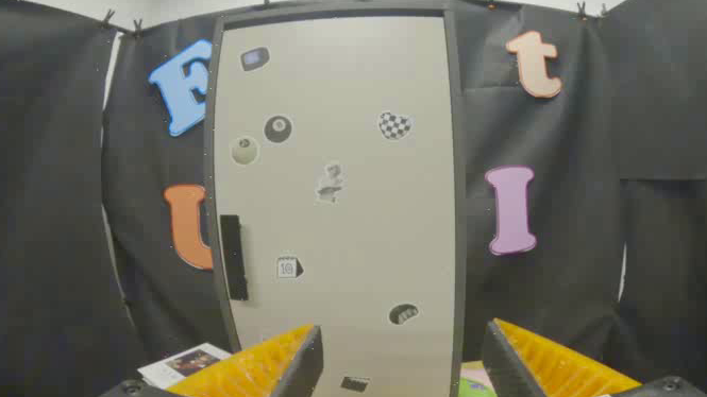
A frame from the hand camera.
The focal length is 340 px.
Input: What depth does the camera see the black handle at pixel (233, 257) at?
Output: Approx. 52.3 cm.
Input: Which has the larger depth value, the shoe cabinet at pixel (338, 211) or point (163, 358)?
Output: Point (163, 358).
Input: How far does point (486, 58) lie from the point of view of this shot?
Output: Approx. 102.4 cm.
Input: depth of point (608, 148)
Output: Approx. 95.5 cm.
Input: How far is the black handle at pixel (233, 257) away from point (670, 194)?
Output: Approx. 118.3 cm.
Input: Using depth, how far is the shoe cabinet at pixel (338, 211) from point (542, 244)?
Output: Approx. 83.9 cm.
